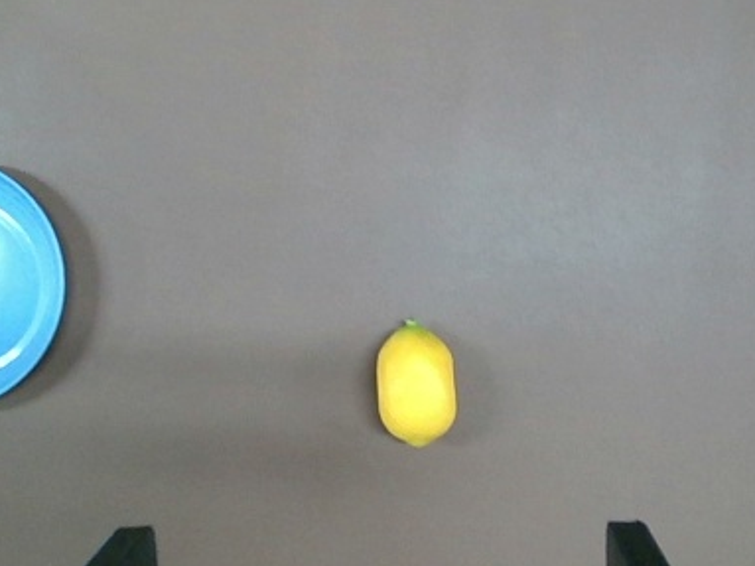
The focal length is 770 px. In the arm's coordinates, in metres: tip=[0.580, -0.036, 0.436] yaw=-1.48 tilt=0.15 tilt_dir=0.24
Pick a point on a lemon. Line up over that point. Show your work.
Lemon: pixel (414, 359)
Going straight down, the gripper lands at: (427, 353)
Error right in the image ≈ -0.008 m
Error up in the image ≈ -0.004 m
Image right, in the arm's axes = (cos(yaw), sin(yaw)) = (cos(-1.48), sin(-1.48)) = (0.091, -0.996)
Image up, in the arm's axes = (-sin(yaw), cos(yaw)) = (0.996, 0.091)
Move = error right × image right + error up × image up = -0.008 × (0.091, -0.996) + (-0.004) × (0.996, 0.091) = (-0.005, 0.008) m
New position = tip + move = (0.580, -0.036) + (-0.005, 0.008) = (0.575, -0.028) m
Length of the move = √((-0.005)² + 0.008²) = 0.009 m
Already lined up (within 0.02 m)? 0.009 < 0.02, so yes
